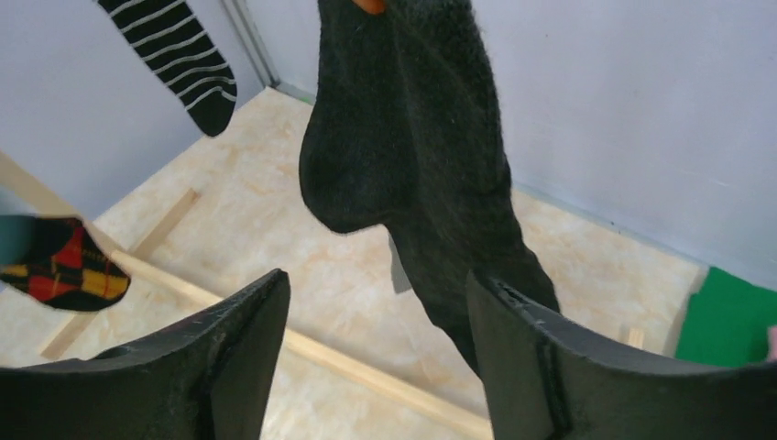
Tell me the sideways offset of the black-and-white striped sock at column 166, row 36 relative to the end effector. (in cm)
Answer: 15 to the left
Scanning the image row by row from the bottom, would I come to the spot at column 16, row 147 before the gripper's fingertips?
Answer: no
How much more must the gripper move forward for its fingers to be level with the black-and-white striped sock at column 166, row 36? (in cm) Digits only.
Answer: 20
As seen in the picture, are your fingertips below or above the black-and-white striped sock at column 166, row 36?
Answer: below
